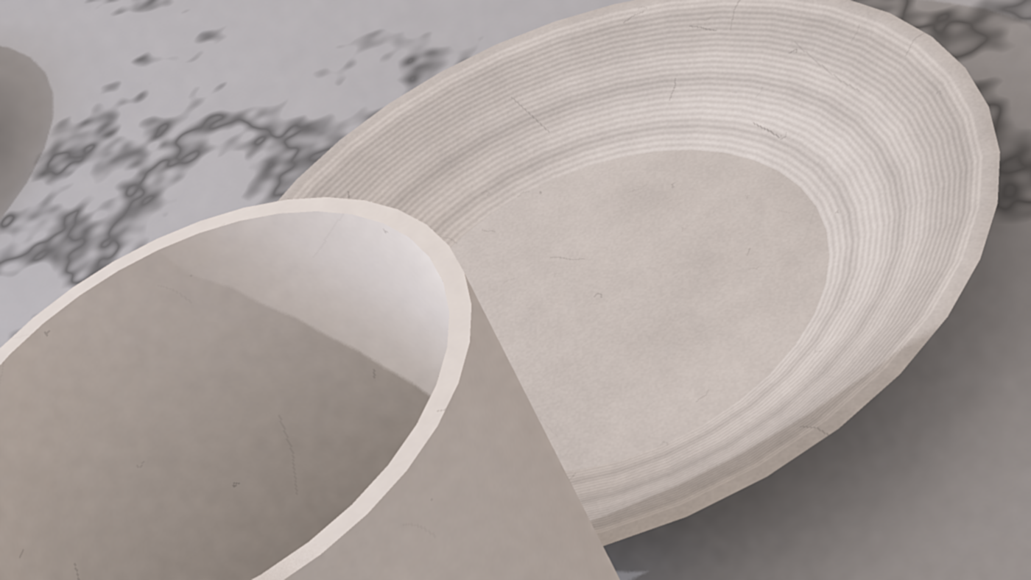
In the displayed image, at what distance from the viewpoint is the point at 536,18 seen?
0.501 meters

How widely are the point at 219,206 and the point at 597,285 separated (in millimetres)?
131

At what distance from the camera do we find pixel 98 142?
539mm

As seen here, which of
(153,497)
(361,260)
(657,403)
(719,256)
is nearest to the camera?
(361,260)

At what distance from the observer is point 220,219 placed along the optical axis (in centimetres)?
27.3

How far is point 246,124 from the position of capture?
515 mm

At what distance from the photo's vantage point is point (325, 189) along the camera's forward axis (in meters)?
0.439

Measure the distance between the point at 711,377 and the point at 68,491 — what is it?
138mm

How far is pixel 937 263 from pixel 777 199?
0.061 m

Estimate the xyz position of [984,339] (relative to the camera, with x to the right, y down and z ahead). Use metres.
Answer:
(0.088, 0.009, 0.352)

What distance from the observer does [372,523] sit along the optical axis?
0.215m

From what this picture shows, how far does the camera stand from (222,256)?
27.5cm

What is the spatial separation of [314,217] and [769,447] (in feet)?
0.331

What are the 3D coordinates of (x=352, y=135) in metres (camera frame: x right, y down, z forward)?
(-0.039, -0.037, 0.448)

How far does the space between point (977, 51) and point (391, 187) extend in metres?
0.137

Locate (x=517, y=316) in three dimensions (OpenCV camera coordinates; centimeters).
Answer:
(0.0, 0.6, 40.2)

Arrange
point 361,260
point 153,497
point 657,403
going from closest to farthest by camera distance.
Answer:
point 361,260 → point 153,497 → point 657,403

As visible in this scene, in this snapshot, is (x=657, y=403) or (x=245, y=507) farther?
(x=657, y=403)

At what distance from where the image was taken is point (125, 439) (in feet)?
0.931

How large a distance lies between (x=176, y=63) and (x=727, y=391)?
0.258 meters

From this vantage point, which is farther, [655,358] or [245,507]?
[655,358]

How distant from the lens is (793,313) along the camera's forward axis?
37.1cm
